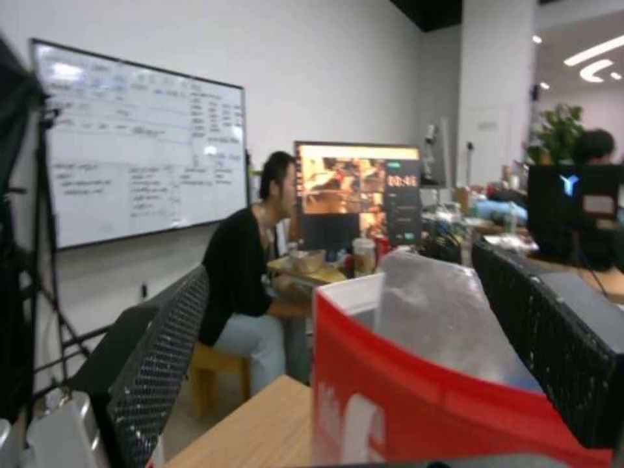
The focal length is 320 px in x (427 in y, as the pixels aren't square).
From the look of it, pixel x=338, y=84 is 400 cm from the camera.
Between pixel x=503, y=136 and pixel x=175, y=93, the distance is 488 cm.
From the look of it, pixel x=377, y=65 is 475 cm from the camera.
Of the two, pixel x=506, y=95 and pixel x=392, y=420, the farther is pixel x=506, y=95.
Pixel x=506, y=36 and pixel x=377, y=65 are 210 cm apart.
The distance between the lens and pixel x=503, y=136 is 500 cm.
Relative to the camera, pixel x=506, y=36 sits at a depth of 492 cm.
